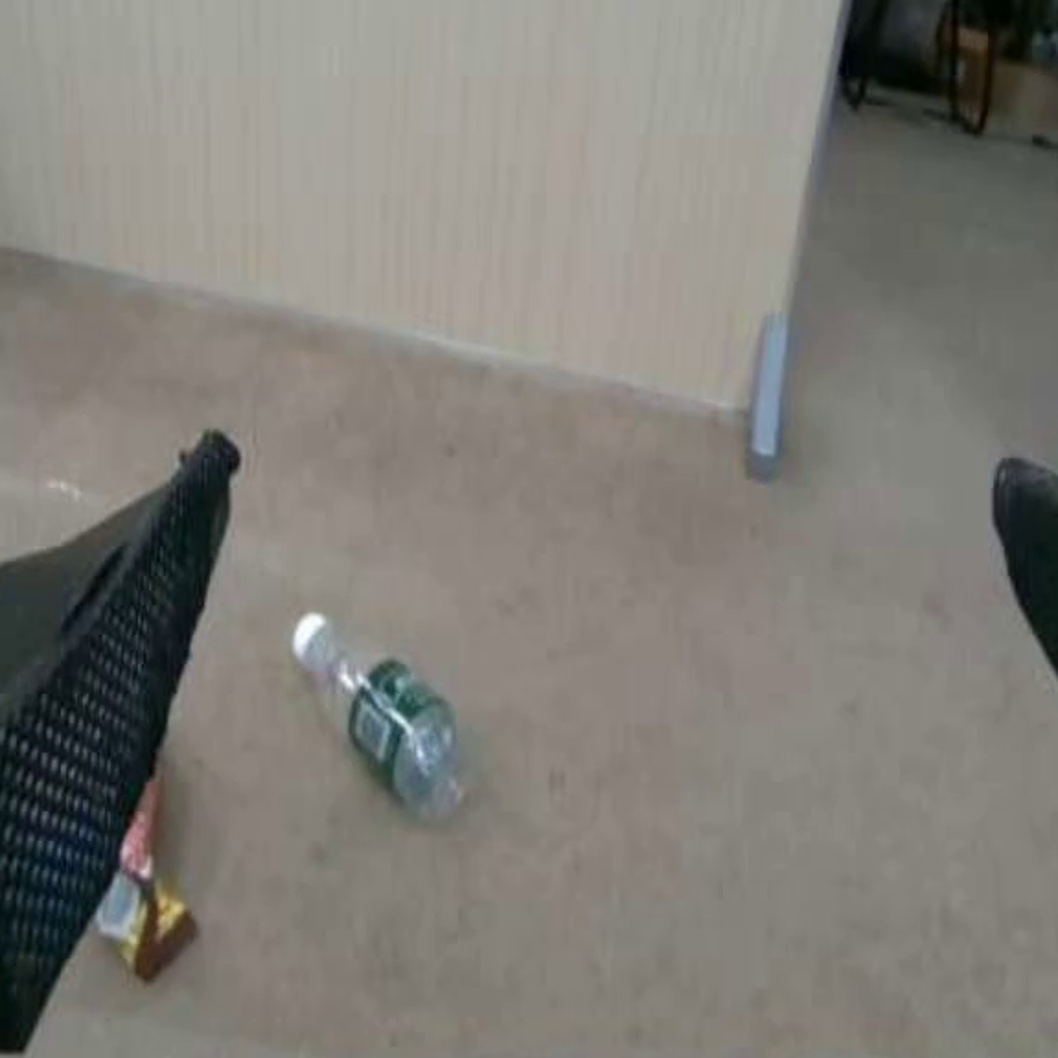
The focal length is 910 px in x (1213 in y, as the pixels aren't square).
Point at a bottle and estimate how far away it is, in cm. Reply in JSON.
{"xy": [396, 720], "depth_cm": 63.1}
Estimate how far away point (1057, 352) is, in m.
1.60
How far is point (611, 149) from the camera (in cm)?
111.7
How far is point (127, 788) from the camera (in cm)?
9.5
